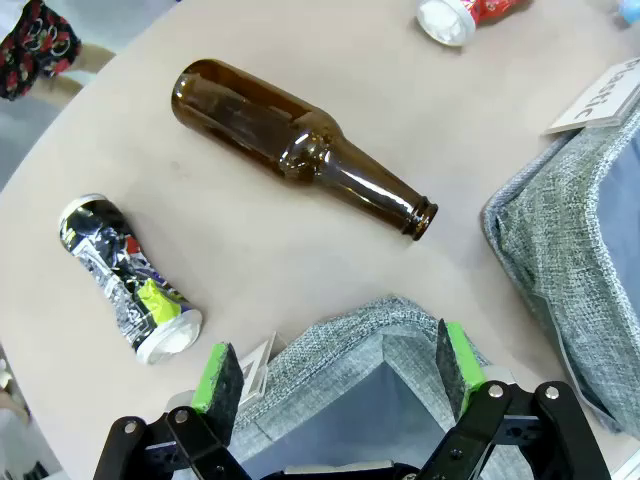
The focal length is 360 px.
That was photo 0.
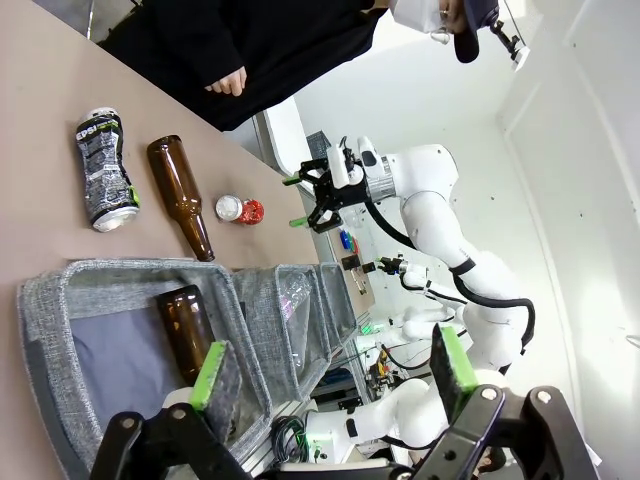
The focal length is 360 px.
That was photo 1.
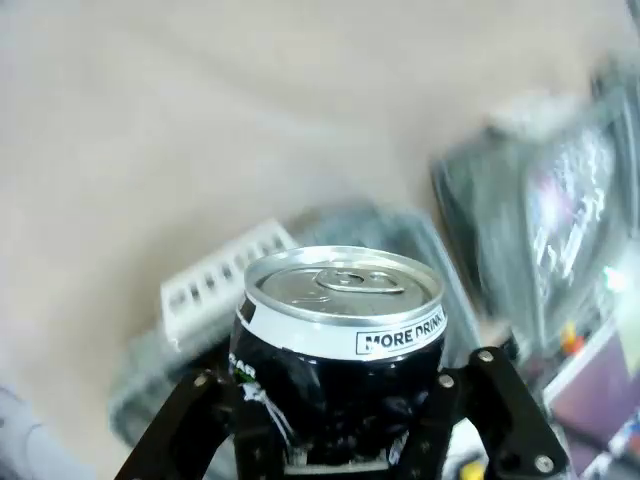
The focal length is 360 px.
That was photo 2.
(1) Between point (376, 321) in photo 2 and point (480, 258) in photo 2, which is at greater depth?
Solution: point (480, 258) in photo 2
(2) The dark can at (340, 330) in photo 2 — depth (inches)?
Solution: 3.7
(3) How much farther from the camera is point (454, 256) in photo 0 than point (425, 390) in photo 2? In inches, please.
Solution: 5.2
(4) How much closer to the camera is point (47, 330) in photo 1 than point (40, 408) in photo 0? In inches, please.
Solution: 2.5
